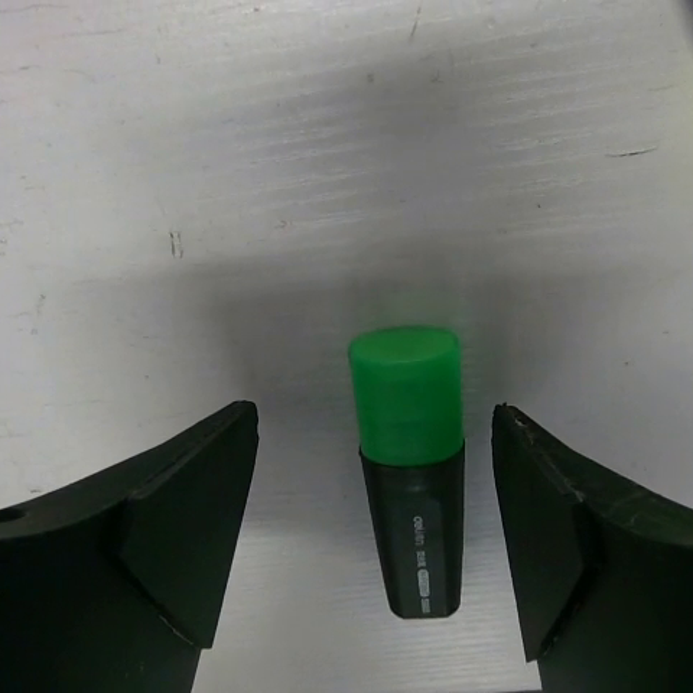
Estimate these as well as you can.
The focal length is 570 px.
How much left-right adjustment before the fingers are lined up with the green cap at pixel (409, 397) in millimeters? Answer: Right by 9 mm
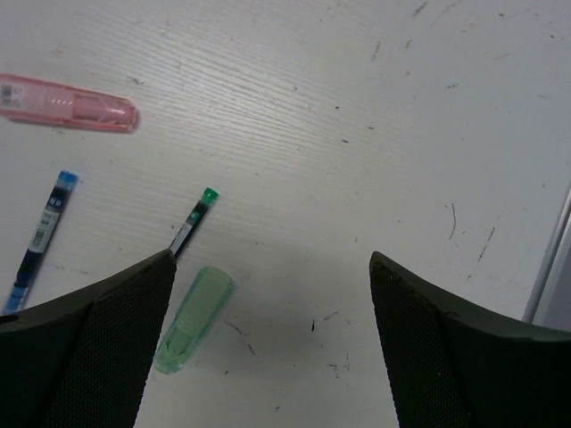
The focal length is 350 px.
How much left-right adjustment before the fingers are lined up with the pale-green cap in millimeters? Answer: Left by 60 mm
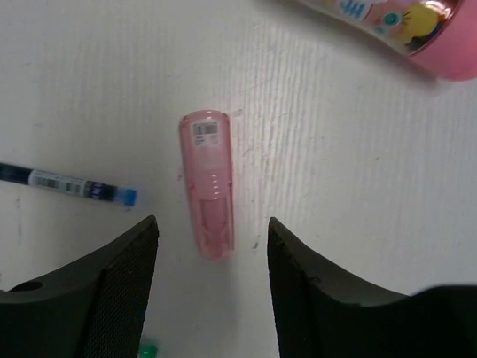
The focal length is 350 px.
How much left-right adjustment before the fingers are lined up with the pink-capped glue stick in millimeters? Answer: Right by 88 mm
